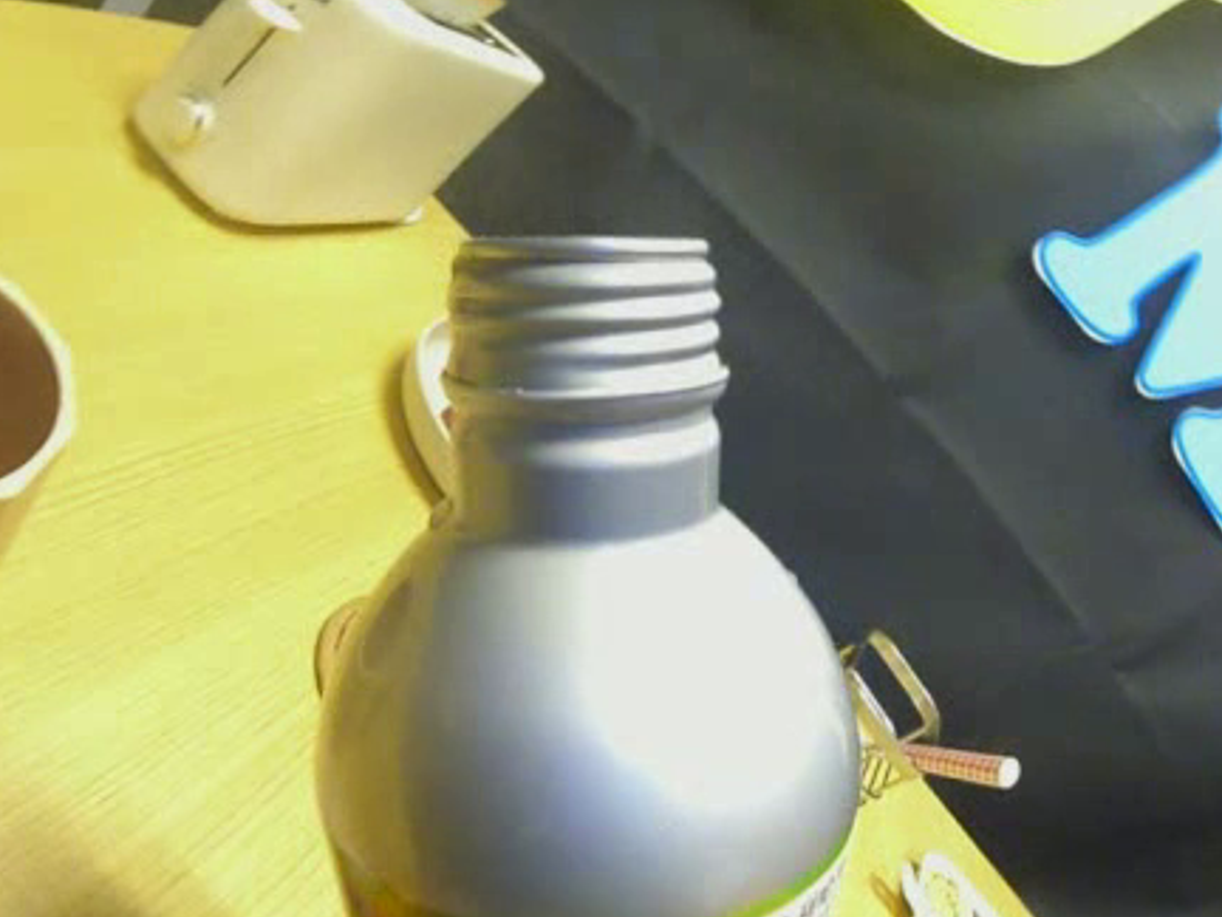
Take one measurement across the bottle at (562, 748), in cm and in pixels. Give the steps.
Real size ≈ 5.8 cm
Endpoints: (321, 748), (861, 748)
Size in pixels = 861 − 321 = 540 px
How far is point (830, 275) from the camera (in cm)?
70.9
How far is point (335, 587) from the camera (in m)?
0.360
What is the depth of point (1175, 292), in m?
0.617
